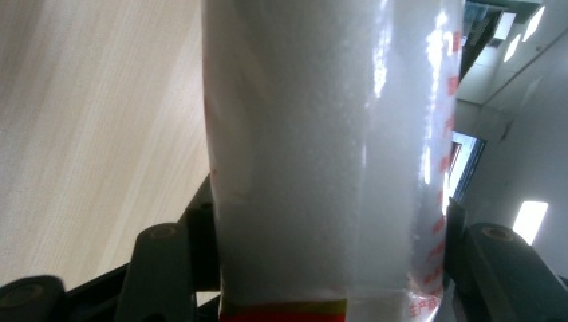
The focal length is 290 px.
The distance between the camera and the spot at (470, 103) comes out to 378 centimeters.
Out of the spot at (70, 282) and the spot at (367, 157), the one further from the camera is the spot at (70, 282).
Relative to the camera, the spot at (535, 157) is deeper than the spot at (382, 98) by 299 centimeters.
